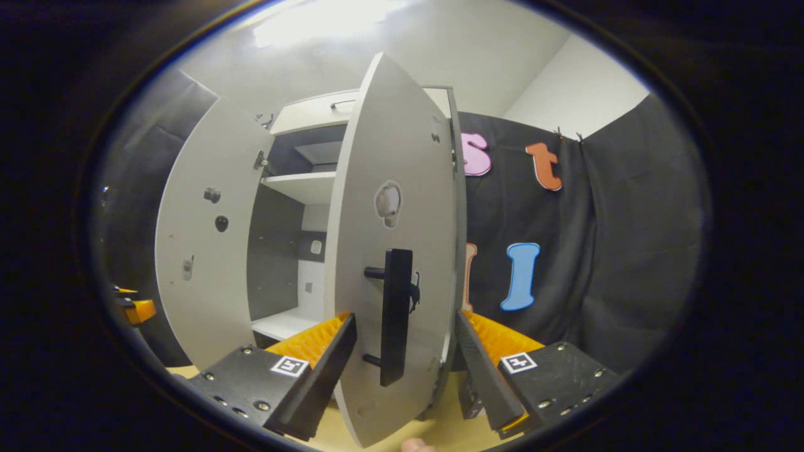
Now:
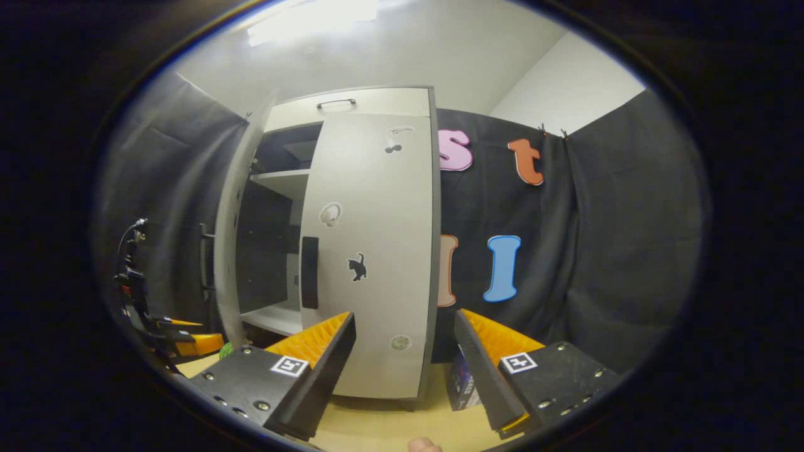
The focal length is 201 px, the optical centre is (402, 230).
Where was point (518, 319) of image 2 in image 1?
[533, 328]
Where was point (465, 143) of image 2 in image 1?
[483, 147]
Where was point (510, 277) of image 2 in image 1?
[528, 285]
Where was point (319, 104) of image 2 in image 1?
[332, 104]
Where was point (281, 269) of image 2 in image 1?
[292, 276]
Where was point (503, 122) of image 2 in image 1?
[520, 125]
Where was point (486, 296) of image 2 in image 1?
[503, 305]
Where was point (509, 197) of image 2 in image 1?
[528, 203]
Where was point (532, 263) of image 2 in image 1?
[551, 271]
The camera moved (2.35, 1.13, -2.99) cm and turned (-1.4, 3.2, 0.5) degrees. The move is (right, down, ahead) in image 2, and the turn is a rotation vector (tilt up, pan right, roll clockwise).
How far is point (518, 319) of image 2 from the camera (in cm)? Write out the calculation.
Same point in image 1: (533, 328)
Lens distortion: too large to triangulate
Depth ≈ 76.0 cm
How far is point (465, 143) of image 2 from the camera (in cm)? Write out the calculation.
Same point in image 1: (483, 147)
Lens distortion: too large to triangulate
Depth ≈ 82.3 cm
